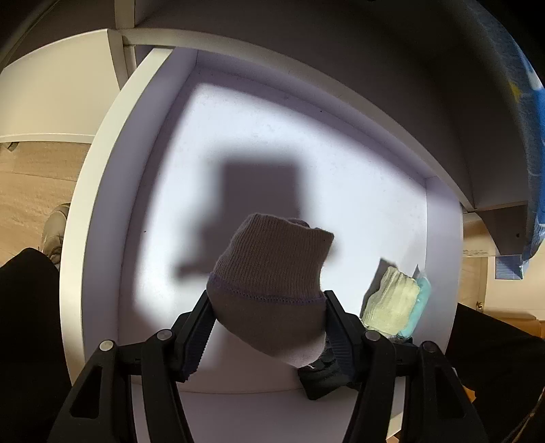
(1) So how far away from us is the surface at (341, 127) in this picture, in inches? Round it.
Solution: 9 in
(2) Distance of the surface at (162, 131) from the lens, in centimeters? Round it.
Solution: 17 cm
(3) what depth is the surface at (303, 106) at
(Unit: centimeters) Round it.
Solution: 22 cm
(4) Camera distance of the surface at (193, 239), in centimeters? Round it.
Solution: 17 cm
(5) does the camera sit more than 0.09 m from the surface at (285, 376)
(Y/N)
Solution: Y
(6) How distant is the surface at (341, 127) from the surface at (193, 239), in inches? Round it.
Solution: 9 in
